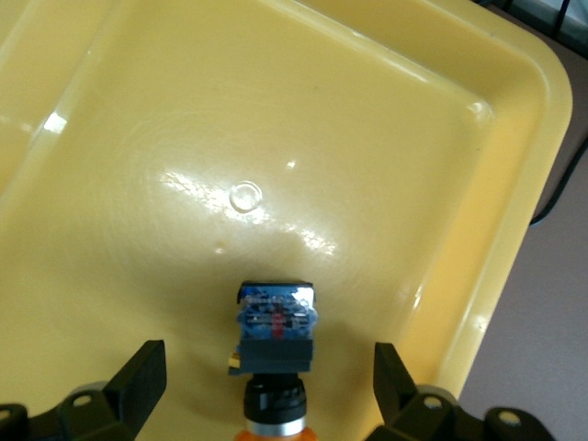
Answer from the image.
[INFO] distance from fingertips to the yellow-orange button @ [276, 334]: 0.010 metres
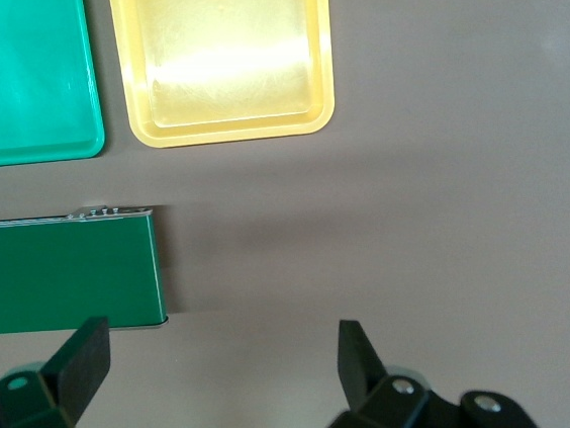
[INFO] distance from fingertips to the glossy yellow plastic tray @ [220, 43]: 0.426 metres
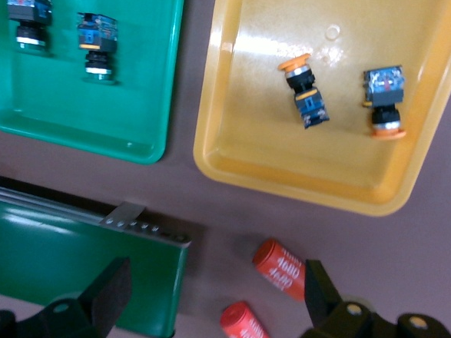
[INFO] distance from fingertips to the buttons @ [27, 14]: 0.379 metres
